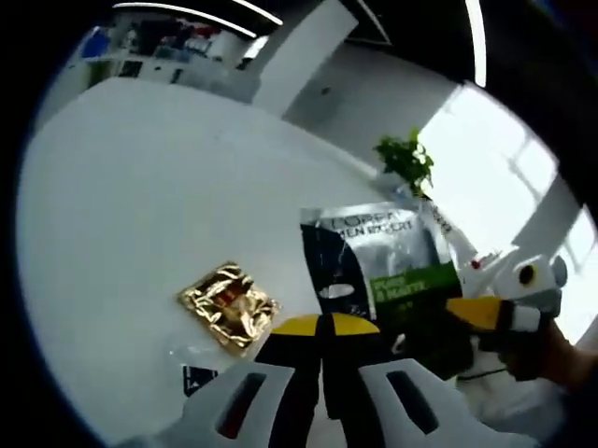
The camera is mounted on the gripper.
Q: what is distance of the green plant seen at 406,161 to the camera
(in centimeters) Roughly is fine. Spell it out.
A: Eighty-nine centimetres.
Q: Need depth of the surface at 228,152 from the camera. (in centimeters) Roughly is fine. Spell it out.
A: Thirty-one centimetres.
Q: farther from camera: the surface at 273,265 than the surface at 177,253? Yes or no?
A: Yes.
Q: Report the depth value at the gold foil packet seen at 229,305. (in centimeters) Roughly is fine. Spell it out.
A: Thirteen centimetres.
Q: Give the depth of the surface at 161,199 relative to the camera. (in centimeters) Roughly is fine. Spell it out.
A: Fifteen centimetres.
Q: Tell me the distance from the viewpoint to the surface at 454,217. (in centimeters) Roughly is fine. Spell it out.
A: One hundred eighty-seven centimetres.
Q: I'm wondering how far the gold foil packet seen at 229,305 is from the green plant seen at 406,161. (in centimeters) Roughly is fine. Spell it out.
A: One hundred centimetres.
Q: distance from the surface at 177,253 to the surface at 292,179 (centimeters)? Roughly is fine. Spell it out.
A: Twenty-nine centimetres.
